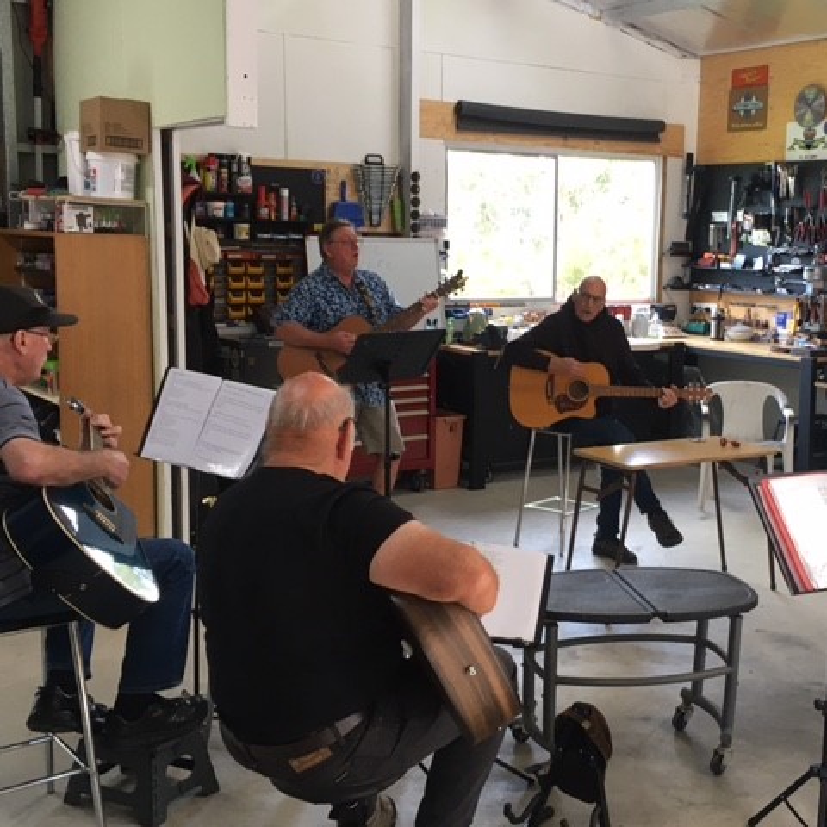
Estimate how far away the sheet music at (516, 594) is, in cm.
297.1
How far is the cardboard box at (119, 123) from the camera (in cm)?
489.6
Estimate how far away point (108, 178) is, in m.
4.969
